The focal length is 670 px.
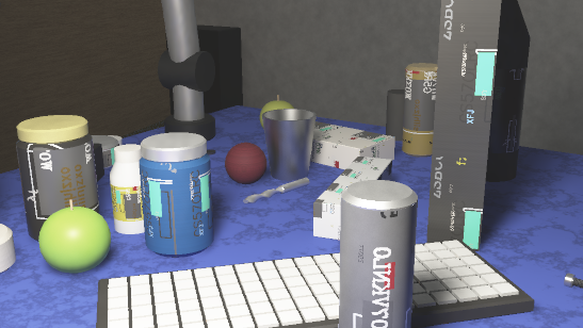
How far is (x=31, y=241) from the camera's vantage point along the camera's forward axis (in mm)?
717

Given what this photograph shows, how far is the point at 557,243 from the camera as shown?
2.311 ft

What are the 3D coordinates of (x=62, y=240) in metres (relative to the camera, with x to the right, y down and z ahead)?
(-0.210, 0.070, 0.610)

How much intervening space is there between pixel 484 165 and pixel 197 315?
0.316m

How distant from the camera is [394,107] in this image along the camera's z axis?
1.080 metres

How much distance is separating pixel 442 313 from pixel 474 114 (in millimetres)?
205

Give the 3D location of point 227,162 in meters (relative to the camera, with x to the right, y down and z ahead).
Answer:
(-0.083, -0.002, 0.873)

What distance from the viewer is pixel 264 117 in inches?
34.99

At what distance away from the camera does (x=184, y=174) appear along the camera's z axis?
646mm

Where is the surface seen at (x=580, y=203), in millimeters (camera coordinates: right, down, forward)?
(349, 48, 815)

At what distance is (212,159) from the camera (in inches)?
39.58

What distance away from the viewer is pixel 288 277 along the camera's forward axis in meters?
0.598

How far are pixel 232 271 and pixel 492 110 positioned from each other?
440 millimetres

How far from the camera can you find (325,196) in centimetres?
73.0

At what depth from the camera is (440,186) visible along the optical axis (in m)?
0.677

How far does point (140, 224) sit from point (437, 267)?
32.4 centimetres
